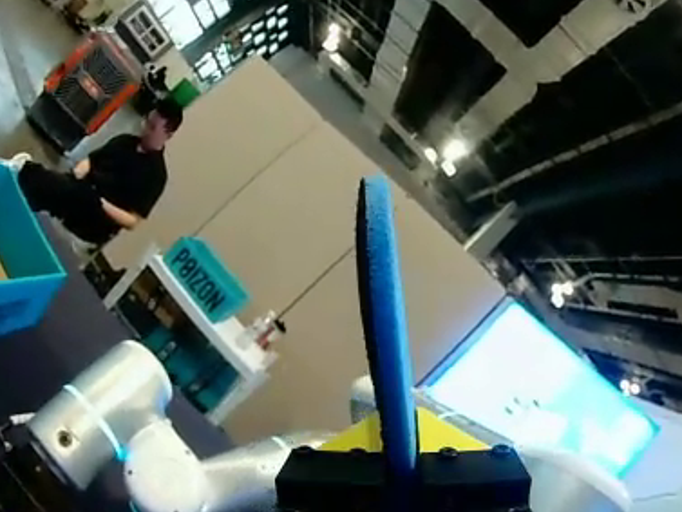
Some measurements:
How far is the spot at pixel <597, 326> away from the spot at pixel <152, 357> (meters)?
about 8.09m
I want to know how far the spot at pixel <422, 178> is from the spot at pixel <453, 104>. (in meters)
about 2.21m
So how far away from us is the spot at pixel <453, 104> in this picture (meters)?
about 5.78m
distance the spot at pixel <313, 73> and the spot at pixel <429, 243>
(in meters)
about 6.90m
Is the spot at pixel <422, 178> more distant from the camera than 10m? Write 1 for yes and 0 for no.
0
Tell me the distance from the viewpoint to the spot at pixel <313, 73>. (in meters)
about 7.69m
Depth of the spot at pixel <597, 326> from the viewer (meters)?
about 6.34m
